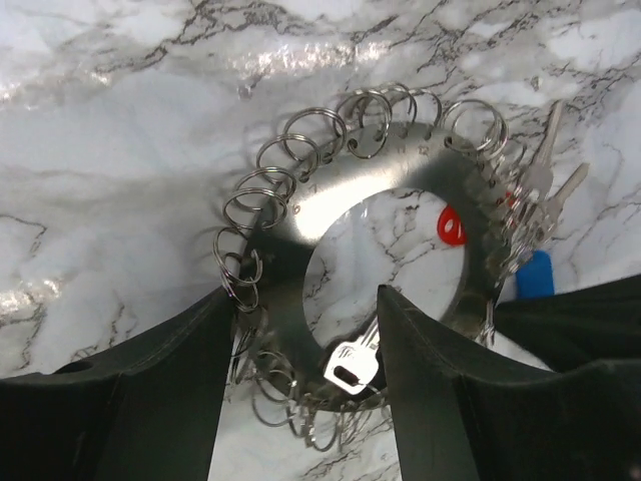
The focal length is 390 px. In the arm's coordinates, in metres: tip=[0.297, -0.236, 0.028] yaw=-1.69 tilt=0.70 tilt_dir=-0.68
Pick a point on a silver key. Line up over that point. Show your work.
Silver key: at (353, 358)
Spot straight below the gripper: (293, 281)
Error right in the image ≈ 0.028 m
Error up in the image ≈ -0.043 m
Image right, in the arm's axes = (cos(yaw), sin(yaw)) = (cos(-1.69), sin(-1.69)) = (-0.119, -0.993)
Image up, in the arm's axes = (-sin(yaw), cos(yaw)) = (0.993, -0.119)
Move = error right × image right + error up × image up = 0.028 × (-0.119, -0.993) + (-0.043) × (0.993, -0.119) = (-0.046, -0.023) m
Target = tip + move = (0.297, -0.236) + (-0.046, -0.023) = (0.251, -0.259) m
Distance to move = √((-0.046)² + (-0.023)²) = 0.051 m
Lined up to begin with (within 0.02 m)? 0.051 ≥ 0.02, so no
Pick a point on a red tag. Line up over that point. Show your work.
Red tag: at (451, 230)
Spot straight below the gripper: (293, 281)
Error right in the image ≈ 0.080 m
Error up in the image ≈ 0.013 m
Image right, in the arm's axes = (cos(yaw), sin(yaw)) = (cos(-1.69), sin(-1.69)) = (-0.119, -0.993)
Image up, in the arm's axes = (-sin(yaw), cos(yaw)) = (0.993, -0.119)
Move = error right × image right + error up × image up = 0.080 × (-0.119, -0.993) + 0.013 × (0.993, -0.119) = (0.003, -0.081) m
Target = tip + move = (0.297, -0.236) + (0.003, -0.081) = (0.300, -0.317) m
Distance to move = √(0.003² + (-0.081)²) = 0.081 m
Lined up to begin with (within 0.02 m)? 0.081 ≥ 0.02, so no
